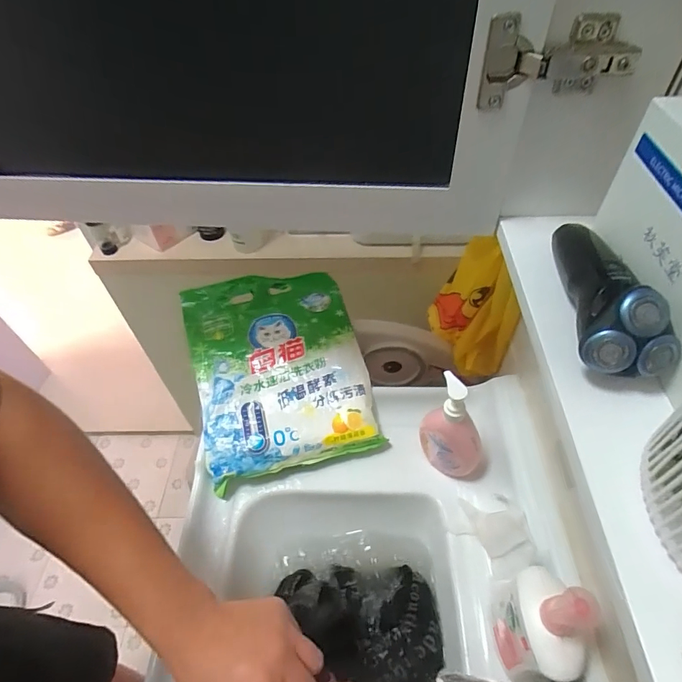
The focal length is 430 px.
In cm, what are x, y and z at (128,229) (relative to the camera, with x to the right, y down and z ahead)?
(-42.1, -22.1, 87.8)

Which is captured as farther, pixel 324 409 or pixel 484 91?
pixel 324 409

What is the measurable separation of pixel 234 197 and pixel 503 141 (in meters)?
0.248

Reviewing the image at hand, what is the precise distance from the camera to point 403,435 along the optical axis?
2.163 feet

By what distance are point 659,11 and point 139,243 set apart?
876 millimetres

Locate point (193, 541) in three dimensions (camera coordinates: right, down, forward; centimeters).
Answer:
(-19.1, 26.1, 56.2)

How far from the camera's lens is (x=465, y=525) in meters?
0.583

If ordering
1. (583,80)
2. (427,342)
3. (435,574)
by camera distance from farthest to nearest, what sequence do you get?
(427,342)
(435,574)
(583,80)

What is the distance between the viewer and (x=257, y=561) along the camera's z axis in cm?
60.9

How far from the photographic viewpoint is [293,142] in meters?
0.394

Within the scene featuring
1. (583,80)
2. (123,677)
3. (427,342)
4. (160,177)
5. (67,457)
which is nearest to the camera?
(583,80)

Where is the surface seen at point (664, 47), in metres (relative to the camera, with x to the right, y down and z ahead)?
(0.234, -0.212, 0.312)

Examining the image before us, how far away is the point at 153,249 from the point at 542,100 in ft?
2.593

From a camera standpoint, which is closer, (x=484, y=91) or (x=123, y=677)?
(x=484, y=91)

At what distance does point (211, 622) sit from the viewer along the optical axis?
0.349m

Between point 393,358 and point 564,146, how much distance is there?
0.472 meters

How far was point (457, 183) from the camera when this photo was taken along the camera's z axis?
15.57 inches

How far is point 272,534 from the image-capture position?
24.52 inches

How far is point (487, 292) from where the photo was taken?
673mm

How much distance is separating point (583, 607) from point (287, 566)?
392 mm

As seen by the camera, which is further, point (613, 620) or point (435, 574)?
point (435, 574)

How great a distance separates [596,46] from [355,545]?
0.621 m

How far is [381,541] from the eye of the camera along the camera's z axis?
0.624 metres
